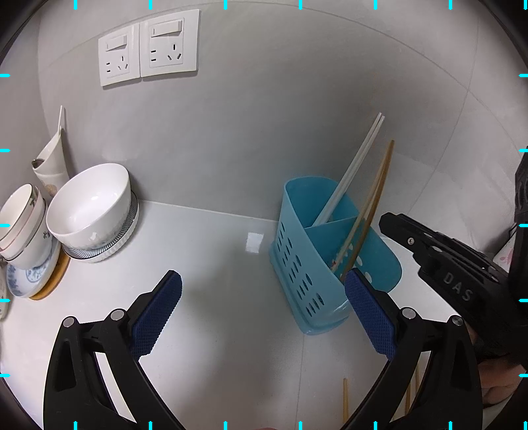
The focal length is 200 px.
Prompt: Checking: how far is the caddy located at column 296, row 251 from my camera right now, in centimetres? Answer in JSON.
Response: {"result_cm": 21.4}

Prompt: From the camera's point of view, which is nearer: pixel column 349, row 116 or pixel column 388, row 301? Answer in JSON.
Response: {"result": "pixel column 388, row 301"}

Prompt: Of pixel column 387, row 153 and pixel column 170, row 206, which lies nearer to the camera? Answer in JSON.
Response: {"result": "pixel column 387, row 153"}

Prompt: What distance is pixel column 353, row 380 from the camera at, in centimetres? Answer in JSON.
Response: {"result_cm": 18.4}

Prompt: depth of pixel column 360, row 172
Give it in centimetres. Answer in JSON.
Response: {"result_cm": 27.4}

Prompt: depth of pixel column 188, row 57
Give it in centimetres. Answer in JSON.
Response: {"result_cm": 17.6}

